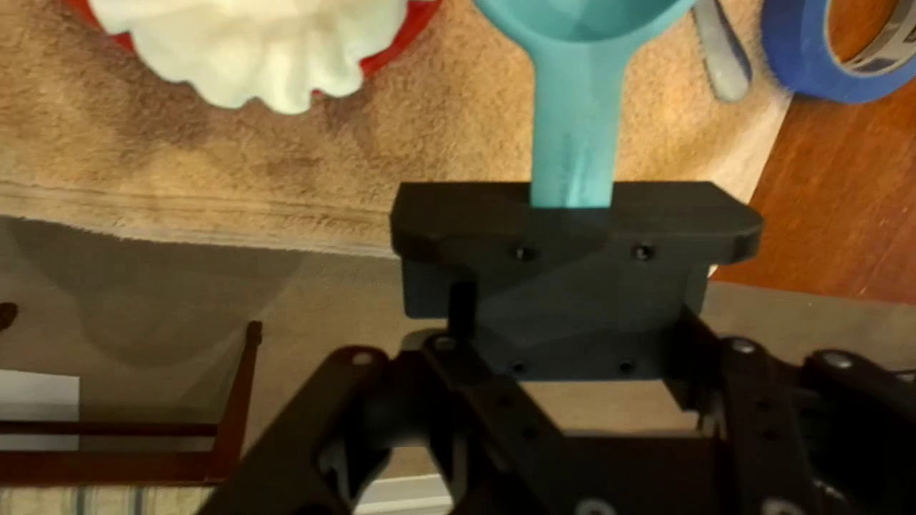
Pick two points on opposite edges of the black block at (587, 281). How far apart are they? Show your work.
Actual span: about 8.3 cm
Opposite edges: (402, 282), (707, 281)
Span in pixels = sqrt((707 - 402)^2 + (282 - 281)^2) = 305 px
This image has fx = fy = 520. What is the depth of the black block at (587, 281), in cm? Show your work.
Distance = focal length * actual span / span in pixels = 520 * 8.3 / 305 = 14.2 cm
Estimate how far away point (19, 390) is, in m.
1.131
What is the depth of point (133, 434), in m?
1.153
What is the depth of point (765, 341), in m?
1.621
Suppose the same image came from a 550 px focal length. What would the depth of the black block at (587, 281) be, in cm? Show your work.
Distance = focal length * actual span / span in pixels = 550 * 8.3 / 305 = 15.0 cm
